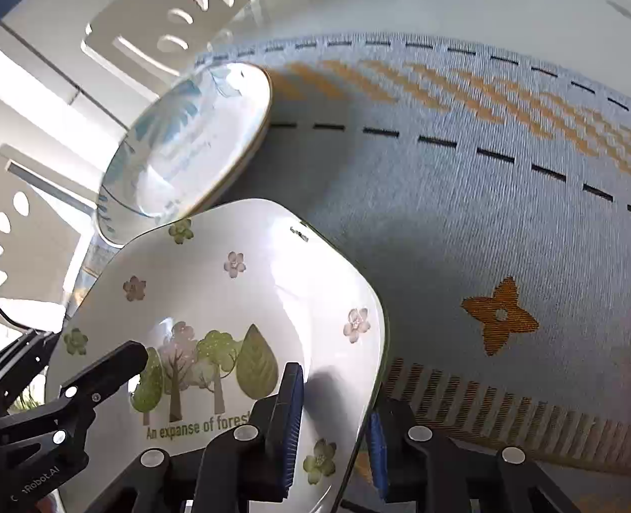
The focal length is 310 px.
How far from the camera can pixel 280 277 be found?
0.142 meters

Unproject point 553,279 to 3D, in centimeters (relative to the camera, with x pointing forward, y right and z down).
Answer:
(12.7, 12.5, 0.8)

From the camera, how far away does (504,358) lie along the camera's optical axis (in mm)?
123

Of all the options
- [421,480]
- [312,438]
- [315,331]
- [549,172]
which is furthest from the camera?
[549,172]

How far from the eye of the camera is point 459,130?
0.176 metres

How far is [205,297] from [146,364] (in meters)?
0.056

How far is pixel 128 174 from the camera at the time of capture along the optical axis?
0.264 metres

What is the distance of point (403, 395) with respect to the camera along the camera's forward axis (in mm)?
132

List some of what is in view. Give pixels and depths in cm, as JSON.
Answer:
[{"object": "glossy glazed ceramic square plate", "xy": [243, 291], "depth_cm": 15.2}, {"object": "coarse woven cloth runner", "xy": [499, 201], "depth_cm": 15.2}]

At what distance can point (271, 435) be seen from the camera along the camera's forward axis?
0.073 m

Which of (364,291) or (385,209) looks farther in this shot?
(385,209)

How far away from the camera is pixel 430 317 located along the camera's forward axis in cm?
14.2

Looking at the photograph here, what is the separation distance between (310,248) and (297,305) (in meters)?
0.026

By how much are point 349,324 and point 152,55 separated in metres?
0.499

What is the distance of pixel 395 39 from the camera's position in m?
0.232

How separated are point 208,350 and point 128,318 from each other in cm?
6.2

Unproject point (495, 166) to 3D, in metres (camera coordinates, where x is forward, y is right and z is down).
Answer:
(0.160, 0.107, -0.058)

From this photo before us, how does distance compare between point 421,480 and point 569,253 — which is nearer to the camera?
point 421,480
